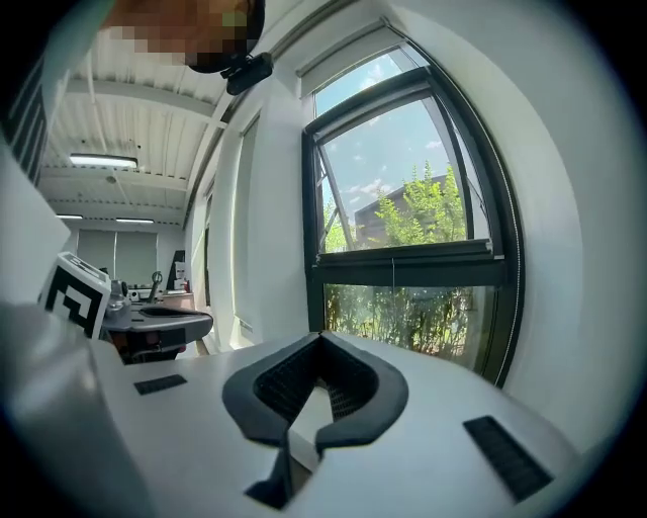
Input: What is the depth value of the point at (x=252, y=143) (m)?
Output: About 1.098 metres.
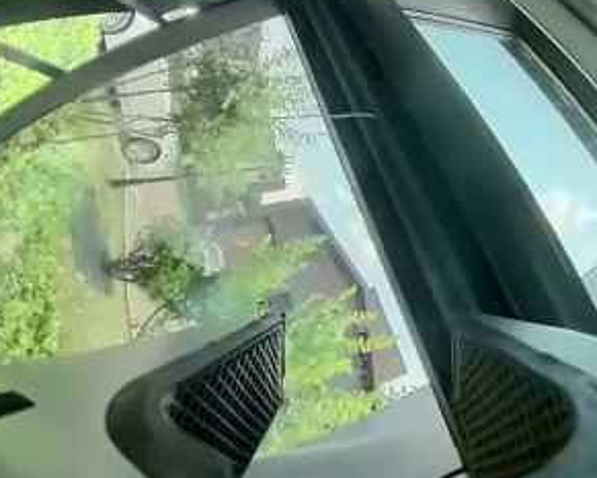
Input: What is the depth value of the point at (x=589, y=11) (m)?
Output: About 0.392 metres.
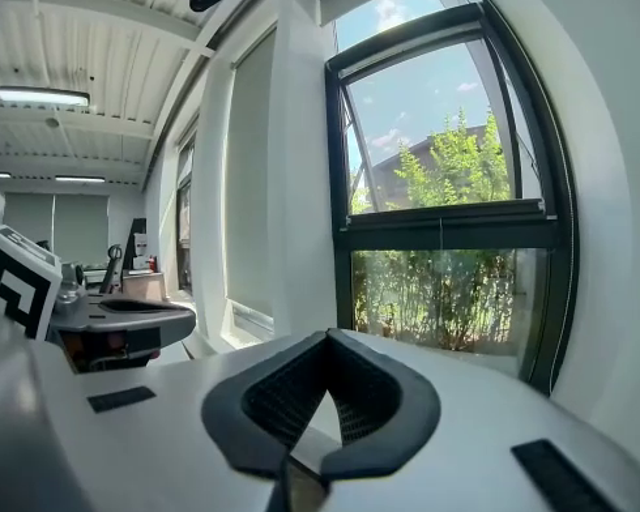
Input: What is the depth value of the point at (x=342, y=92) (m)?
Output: About 0.737 metres.
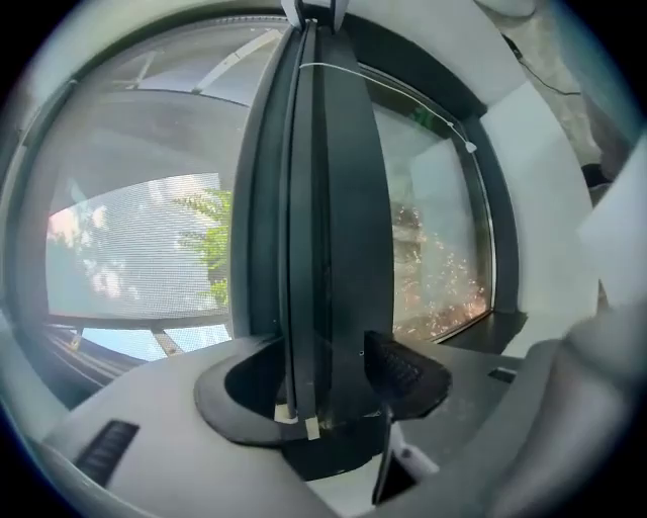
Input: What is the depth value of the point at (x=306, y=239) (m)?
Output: About 0.106 metres.
